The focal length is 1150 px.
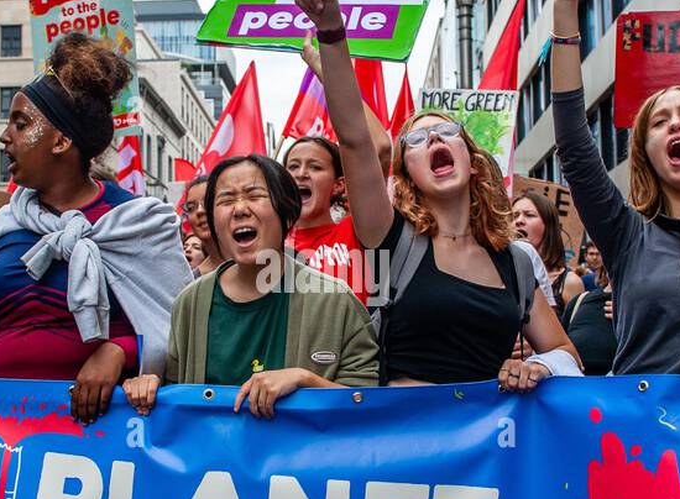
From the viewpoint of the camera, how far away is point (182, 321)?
3356 millimetres

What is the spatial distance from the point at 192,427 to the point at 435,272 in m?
0.84

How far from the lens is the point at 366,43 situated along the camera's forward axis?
6.32 metres

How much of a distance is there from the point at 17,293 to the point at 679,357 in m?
1.90

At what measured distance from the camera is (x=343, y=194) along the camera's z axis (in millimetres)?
4465

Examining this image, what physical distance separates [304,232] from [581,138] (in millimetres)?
1641

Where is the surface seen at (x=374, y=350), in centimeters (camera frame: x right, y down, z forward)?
(10, 29, 324)

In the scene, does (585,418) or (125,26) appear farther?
(125,26)

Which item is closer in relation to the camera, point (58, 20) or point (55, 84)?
point (55, 84)

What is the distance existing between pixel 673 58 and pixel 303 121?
352 cm

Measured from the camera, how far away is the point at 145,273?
3.42 meters

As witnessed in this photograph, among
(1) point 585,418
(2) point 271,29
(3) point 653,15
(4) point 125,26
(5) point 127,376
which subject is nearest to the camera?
(1) point 585,418

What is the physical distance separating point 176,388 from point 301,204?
3.07 feet

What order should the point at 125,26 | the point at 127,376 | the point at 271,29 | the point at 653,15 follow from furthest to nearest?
the point at 125,26
the point at 271,29
the point at 653,15
the point at 127,376

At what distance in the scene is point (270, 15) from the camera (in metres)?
6.24

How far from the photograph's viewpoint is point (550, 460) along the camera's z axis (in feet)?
9.09

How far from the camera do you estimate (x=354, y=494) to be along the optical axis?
2852 mm

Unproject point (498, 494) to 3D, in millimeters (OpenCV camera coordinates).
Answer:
(390, 603, 2785)

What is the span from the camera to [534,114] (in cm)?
3672

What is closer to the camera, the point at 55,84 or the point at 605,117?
the point at 55,84

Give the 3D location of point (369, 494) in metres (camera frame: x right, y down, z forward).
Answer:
(0.07, 0.62, 2.85)

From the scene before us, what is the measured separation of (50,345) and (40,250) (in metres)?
0.28

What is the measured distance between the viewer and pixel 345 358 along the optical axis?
321 centimetres
